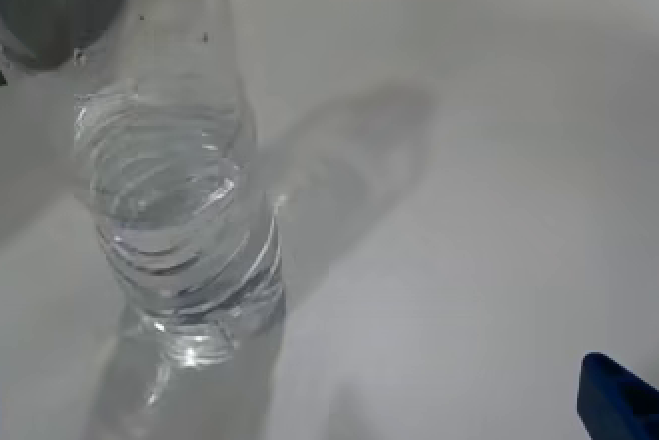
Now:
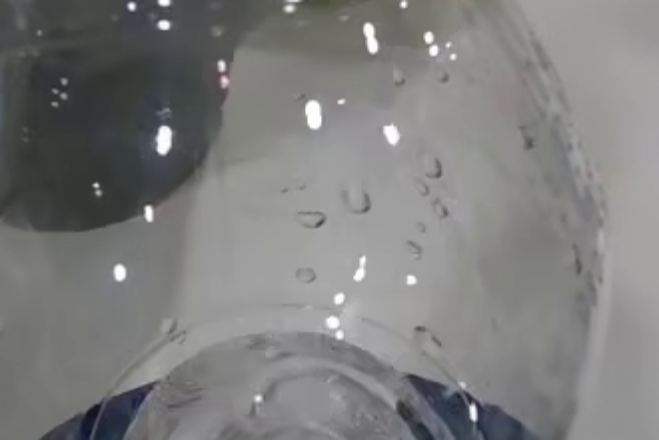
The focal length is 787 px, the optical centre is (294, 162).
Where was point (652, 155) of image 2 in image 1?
out of view
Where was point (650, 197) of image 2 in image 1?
out of view
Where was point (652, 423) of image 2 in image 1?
[585, 101]
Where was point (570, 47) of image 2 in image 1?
out of view
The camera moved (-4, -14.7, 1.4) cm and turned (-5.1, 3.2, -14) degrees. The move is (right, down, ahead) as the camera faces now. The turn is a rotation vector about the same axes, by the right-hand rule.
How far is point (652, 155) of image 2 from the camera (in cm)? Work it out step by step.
In image 1: out of view, so can't triangulate
Estimated depth ≈ 42.9 cm
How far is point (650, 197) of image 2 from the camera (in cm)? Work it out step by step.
In image 1: out of view, so can't triangulate
Estimated depth ≈ 41.4 cm
